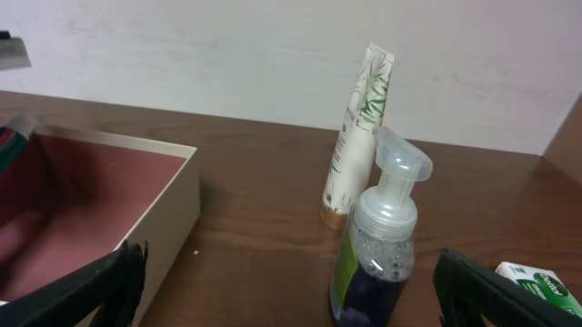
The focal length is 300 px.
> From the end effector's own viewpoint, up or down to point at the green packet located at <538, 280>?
down
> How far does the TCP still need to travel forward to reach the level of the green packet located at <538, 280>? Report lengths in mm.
about 141 mm
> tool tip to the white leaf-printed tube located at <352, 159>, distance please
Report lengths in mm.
about 227 mm
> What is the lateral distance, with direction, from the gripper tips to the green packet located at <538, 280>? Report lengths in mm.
right: 242 mm
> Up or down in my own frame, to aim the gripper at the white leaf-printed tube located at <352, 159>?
down
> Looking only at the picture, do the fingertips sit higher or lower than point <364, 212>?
lower
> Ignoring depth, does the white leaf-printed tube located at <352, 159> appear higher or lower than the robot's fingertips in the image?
higher
